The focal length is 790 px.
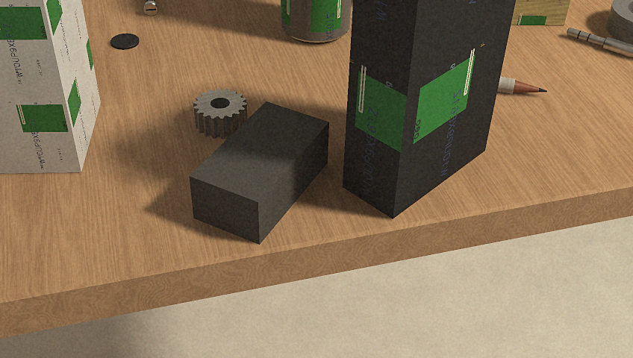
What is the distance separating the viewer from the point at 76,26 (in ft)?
1.52

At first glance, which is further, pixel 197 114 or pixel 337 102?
pixel 337 102

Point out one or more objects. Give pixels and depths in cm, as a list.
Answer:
- coin [125,41]: 58.4 cm
- gear [219,112]: 49.3 cm

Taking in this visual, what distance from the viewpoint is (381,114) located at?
0.41m

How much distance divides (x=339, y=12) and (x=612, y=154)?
21.6cm

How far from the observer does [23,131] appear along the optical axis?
44.8 centimetres

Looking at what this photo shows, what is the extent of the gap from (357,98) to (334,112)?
10.7 centimetres

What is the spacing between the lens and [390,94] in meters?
0.40

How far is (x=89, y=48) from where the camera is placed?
49.4cm

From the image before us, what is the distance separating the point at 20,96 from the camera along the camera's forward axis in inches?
17.03

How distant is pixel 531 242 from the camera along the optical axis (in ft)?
5.46

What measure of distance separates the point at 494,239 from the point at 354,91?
131mm

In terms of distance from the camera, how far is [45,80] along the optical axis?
0.43 meters

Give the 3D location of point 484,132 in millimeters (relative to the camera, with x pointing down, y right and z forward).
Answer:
(-29, 103, 480)

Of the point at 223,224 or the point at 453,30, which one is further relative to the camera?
the point at 223,224

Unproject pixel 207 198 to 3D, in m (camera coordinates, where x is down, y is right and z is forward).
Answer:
(0.011, -0.059, 0.426)

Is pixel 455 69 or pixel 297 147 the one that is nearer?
pixel 455 69

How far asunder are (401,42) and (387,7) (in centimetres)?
1.8
